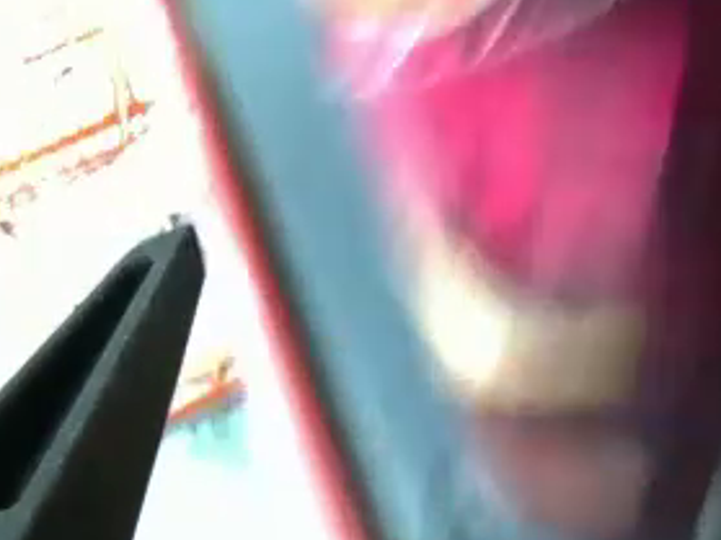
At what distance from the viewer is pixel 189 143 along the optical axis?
285mm

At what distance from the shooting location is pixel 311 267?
24.2cm

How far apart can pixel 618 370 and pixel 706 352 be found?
0.038 feet

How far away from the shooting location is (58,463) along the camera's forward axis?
0.084 m

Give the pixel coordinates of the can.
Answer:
(631, 207)

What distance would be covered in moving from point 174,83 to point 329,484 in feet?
0.525

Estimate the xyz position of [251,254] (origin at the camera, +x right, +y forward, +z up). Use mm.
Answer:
(-30, 251, 5)

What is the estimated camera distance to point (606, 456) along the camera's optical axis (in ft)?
0.405

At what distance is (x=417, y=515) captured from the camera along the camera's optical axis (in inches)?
7.61

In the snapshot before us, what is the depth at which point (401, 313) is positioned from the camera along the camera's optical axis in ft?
0.741

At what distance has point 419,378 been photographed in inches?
8.39

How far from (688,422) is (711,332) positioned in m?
0.019

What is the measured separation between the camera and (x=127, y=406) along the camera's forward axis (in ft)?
0.327

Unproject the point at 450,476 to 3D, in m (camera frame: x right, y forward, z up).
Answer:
(0.021, 0.196, -0.048)
